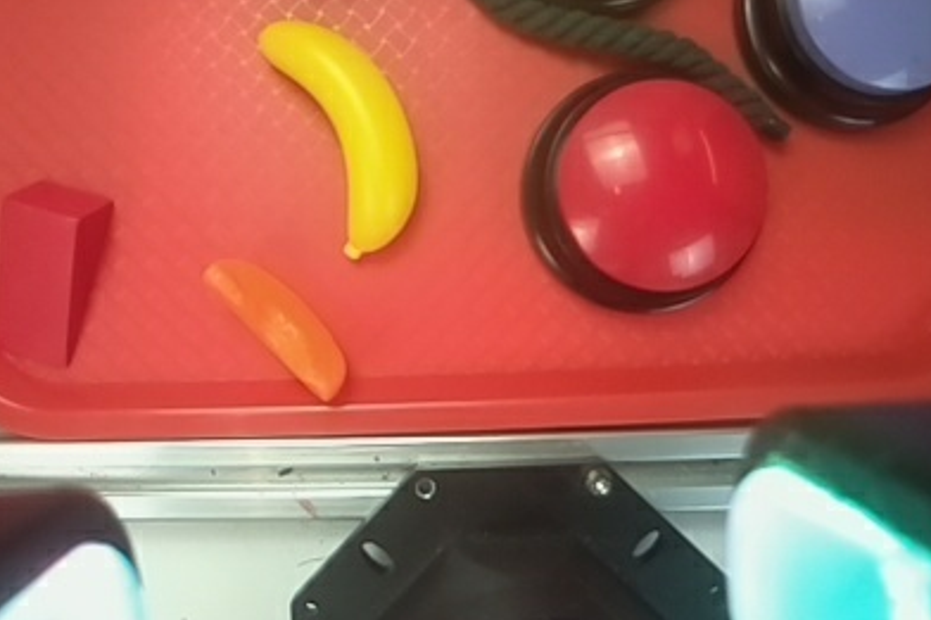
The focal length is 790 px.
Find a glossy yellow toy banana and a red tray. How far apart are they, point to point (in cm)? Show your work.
Glossy yellow toy banana: pixel (350, 89), depth ≈ 27.1 cm
Red tray: pixel (96, 65), depth ≈ 28.9 cm
Gap in the image plane ≈ 9.9 cm
Depth gap = 28.9 - 27.1 = 1.8 cm
Straight-line distance = √(gap in the image plane² + depth gap²) = √(9.9² + 1.8²) = 10.1 cm
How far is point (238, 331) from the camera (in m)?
0.286
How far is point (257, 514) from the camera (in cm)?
28.4
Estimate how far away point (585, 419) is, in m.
0.281
